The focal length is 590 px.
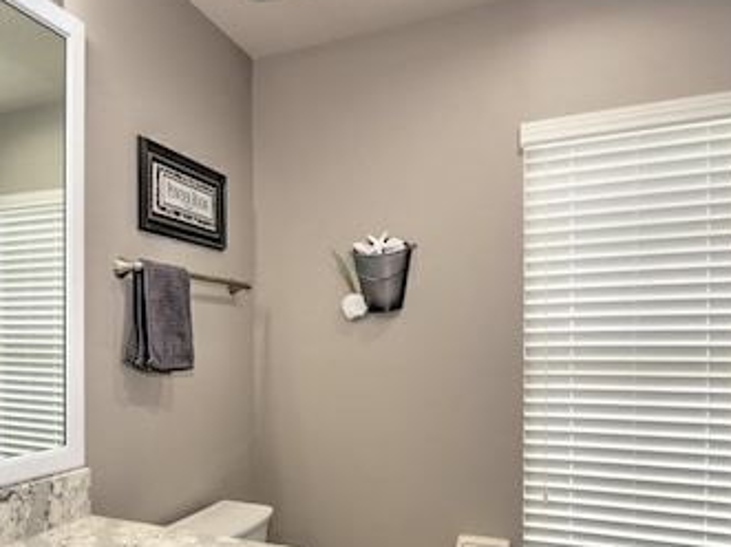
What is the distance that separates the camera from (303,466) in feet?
7.04

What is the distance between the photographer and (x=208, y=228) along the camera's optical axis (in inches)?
76.8

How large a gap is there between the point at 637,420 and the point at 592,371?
185 mm

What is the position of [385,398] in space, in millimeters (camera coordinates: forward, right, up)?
(2091, 58, -448)

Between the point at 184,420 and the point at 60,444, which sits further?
the point at 184,420

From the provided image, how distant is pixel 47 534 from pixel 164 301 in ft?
2.25

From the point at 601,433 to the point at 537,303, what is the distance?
1.45 ft

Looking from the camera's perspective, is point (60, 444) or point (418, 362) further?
point (418, 362)

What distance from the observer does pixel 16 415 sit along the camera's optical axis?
1171 millimetres

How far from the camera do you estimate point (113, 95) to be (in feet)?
5.12

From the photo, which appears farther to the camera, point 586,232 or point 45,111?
point 586,232

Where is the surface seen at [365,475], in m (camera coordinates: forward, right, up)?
(2.08, -0.01, -0.73)

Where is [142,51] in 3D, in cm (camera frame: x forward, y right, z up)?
(170, -66, 64)

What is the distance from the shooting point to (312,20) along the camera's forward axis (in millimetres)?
2137

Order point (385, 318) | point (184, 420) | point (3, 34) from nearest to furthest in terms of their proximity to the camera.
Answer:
1. point (3, 34)
2. point (184, 420)
3. point (385, 318)

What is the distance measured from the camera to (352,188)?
2202 mm

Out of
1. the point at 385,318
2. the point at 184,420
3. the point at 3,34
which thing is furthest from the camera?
the point at 385,318

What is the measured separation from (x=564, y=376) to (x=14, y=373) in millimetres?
1602

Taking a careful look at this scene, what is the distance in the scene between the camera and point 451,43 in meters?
2.16

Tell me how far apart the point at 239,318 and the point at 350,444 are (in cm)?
62

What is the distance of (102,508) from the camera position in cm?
140

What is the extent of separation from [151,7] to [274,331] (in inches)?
45.6

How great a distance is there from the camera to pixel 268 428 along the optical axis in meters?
2.20
